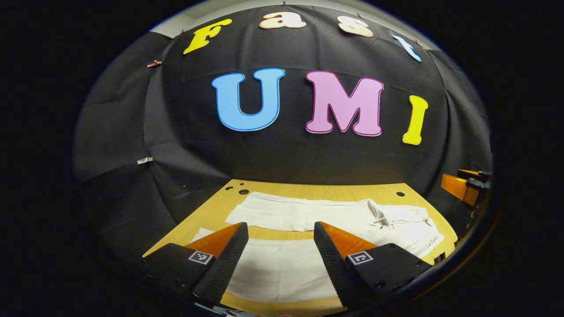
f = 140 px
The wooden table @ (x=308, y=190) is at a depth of 67 centimeters.
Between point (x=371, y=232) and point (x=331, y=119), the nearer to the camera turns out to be point (x=371, y=232).
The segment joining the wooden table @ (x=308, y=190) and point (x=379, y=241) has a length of 43 centimeters.
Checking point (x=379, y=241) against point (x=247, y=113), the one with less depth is point (x=379, y=241).
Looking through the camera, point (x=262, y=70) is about 45 centimeters away.
